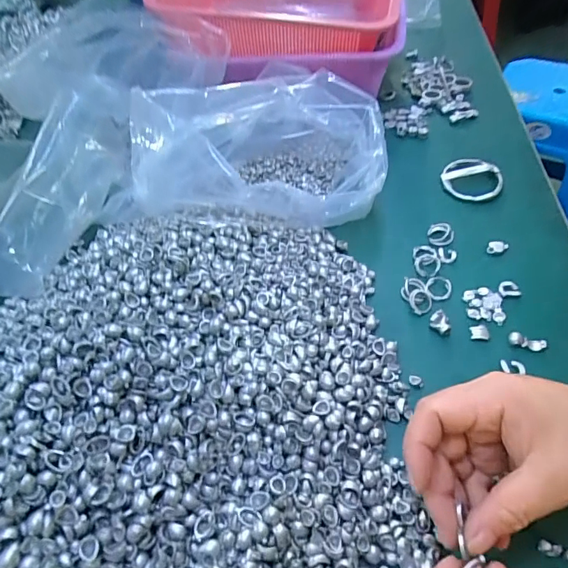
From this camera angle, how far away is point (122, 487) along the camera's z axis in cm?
26.1

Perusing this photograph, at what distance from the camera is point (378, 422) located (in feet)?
0.997

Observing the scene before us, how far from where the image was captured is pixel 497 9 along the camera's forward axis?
1367 mm

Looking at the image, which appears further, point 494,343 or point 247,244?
point 247,244

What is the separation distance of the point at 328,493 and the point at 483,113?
0.467m

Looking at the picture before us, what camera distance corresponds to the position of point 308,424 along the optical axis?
293mm

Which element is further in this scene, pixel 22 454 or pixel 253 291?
pixel 253 291

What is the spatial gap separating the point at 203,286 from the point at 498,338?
0.232 meters

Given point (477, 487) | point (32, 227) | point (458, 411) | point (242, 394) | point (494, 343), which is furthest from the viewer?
point (32, 227)

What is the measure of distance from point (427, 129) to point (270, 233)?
0.823 ft

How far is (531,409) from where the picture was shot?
215 mm

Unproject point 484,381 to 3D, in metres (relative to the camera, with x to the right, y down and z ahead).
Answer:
(0.105, 0.051, 0.229)

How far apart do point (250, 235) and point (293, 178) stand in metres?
0.112

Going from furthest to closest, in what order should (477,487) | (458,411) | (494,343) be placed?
(494,343) → (477,487) → (458,411)

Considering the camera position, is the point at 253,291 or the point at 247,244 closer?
the point at 253,291

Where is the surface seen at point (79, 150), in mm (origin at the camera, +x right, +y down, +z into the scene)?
(-235, -153, 505)

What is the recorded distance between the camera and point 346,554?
9.94 inches

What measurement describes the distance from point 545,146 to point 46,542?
3.433 ft

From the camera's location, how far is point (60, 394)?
278 mm

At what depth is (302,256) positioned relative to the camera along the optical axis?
39.0 cm

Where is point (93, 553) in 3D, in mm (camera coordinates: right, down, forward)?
(-105, 149, 243)

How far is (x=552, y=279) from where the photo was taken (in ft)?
1.213

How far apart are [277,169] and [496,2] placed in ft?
4.326
